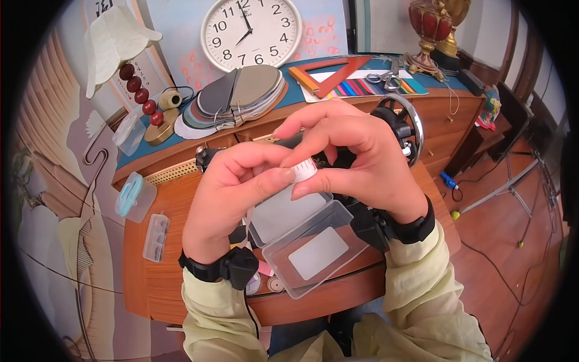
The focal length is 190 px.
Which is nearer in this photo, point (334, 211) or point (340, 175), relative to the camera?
point (340, 175)

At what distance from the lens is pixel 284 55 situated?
1.651ft

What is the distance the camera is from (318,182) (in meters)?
0.142

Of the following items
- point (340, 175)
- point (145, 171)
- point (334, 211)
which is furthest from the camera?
point (145, 171)

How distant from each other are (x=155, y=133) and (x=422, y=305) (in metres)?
0.744

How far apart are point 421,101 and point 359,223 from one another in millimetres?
500

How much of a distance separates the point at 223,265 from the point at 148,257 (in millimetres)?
349

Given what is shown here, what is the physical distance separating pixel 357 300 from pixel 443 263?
16.6cm

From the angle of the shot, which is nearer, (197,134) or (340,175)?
(340,175)

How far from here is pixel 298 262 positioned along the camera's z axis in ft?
1.088

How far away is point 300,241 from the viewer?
0.357m

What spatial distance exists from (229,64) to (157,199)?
0.487 meters

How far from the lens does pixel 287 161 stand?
139 mm

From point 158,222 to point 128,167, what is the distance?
0.777ft

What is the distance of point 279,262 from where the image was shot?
336 mm

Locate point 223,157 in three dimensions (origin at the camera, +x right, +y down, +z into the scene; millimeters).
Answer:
(-62, -20, 153)

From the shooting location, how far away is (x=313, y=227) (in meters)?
0.368

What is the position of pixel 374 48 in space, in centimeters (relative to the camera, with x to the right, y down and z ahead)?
(30.8, -51.4, 53.1)

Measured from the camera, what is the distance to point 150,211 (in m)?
0.436

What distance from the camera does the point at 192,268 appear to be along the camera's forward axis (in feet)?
0.587

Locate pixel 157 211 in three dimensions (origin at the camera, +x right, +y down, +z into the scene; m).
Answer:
(-0.410, 0.091, 0.437)

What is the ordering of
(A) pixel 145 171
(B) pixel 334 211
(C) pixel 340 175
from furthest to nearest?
1. (A) pixel 145 171
2. (B) pixel 334 211
3. (C) pixel 340 175

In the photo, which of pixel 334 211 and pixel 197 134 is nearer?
pixel 334 211
